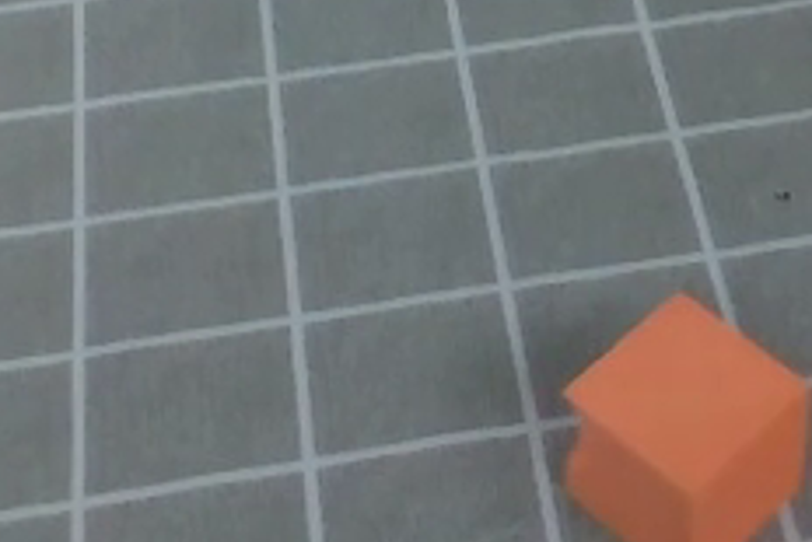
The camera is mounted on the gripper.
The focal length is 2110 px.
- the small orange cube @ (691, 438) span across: 5.2 cm
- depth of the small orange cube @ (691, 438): 42.7 cm
